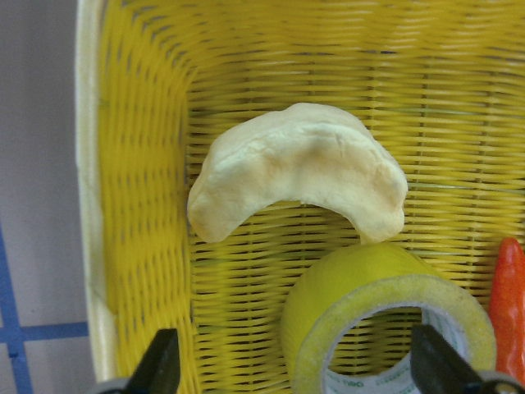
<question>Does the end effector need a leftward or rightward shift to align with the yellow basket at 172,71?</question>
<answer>Left, no doubt.</answer>
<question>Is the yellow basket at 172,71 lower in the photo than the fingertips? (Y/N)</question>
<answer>N.</answer>
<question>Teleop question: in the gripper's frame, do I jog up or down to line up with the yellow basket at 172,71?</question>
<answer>It's up in the gripper's frame.</answer>
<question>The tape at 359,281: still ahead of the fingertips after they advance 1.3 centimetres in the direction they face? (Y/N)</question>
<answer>Y</answer>
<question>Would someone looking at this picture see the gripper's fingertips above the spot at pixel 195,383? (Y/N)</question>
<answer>Y.</answer>
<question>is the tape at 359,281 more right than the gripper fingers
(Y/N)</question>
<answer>Y</answer>
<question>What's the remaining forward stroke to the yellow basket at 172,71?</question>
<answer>Still 4 centimetres.</answer>
